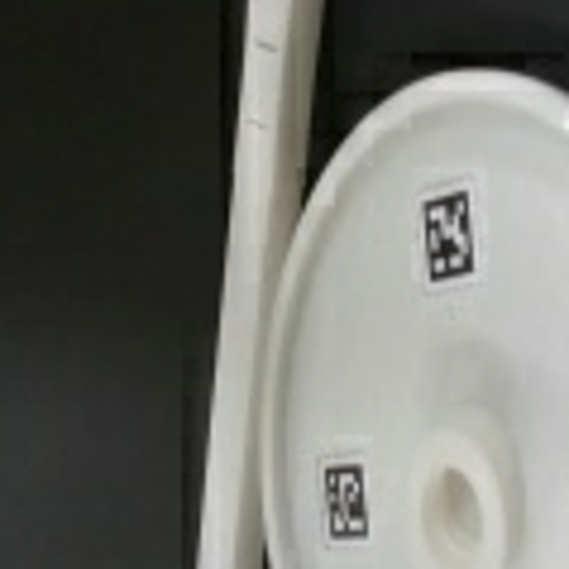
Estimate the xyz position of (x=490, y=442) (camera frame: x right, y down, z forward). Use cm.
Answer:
(8.3, 3.6, 30.1)

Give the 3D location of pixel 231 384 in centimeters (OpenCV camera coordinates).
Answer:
(-2.5, 2.7, 35.7)

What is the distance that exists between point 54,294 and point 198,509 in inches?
4.78

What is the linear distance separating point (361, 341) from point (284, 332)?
0.120 feet

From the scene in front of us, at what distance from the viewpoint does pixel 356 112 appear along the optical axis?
344 millimetres

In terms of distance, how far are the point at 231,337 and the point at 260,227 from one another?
34 mm

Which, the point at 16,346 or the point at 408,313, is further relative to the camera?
the point at 16,346

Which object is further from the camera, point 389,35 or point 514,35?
point 389,35

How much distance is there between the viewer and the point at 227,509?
364 mm

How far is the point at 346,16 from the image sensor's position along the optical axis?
1.124 ft

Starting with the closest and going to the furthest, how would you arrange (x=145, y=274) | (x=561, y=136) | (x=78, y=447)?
1. (x=561, y=136)
2. (x=145, y=274)
3. (x=78, y=447)

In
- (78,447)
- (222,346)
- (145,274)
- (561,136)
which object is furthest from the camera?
(78,447)

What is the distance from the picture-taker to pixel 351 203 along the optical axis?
340 millimetres

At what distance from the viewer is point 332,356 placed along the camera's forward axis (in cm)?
35.4

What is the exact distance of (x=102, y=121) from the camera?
1.401ft

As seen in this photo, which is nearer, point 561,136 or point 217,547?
point 561,136

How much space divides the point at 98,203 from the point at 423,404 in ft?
0.667

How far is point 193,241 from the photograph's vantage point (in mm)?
399

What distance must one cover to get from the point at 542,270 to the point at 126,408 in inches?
9.39

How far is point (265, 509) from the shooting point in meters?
0.364

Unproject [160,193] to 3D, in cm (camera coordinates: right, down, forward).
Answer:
(-6.7, -2.7, 40.8)

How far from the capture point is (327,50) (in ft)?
1.144

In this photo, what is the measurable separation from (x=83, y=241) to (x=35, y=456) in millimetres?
92
